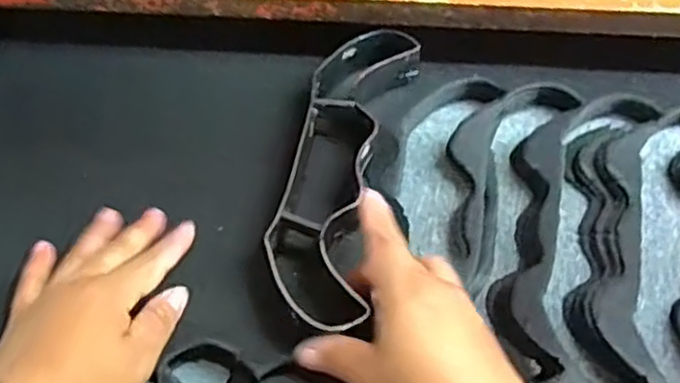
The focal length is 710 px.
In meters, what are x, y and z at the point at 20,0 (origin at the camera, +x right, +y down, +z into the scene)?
(-0.230, -0.137, 0.507)

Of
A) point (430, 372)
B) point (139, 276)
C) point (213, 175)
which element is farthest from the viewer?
point (213, 175)

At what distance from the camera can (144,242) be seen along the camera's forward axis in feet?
1.426

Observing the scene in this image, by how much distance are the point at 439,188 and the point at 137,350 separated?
0.242 meters

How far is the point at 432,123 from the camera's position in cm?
54.3

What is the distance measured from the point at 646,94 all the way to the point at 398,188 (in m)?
0.194

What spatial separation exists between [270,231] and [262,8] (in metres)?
0.170

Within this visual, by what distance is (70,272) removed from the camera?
40.8 centimetres

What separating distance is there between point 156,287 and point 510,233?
0.788 ft

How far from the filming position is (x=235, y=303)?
1.440 feet

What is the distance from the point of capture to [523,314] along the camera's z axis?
0.430 m

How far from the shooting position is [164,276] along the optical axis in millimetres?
412

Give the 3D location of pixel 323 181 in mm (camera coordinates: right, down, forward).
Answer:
(-12, -7, 492)

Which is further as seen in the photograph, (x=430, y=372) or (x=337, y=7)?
(x=337, y=7)

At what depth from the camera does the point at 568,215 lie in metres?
0.497

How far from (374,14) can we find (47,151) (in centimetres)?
25.2

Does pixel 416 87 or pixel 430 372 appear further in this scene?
pixel 416 87

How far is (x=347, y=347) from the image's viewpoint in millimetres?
380

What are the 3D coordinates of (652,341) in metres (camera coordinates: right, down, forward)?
(0.198, 0.095, 0.446)

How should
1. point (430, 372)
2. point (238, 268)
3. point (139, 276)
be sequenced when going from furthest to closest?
point (238, 268), point (139, 276), point (430, 372)

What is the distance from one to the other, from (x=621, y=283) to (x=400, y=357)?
0.179 metres

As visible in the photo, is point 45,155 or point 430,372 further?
point 45,155

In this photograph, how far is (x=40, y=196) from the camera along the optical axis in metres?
0.479
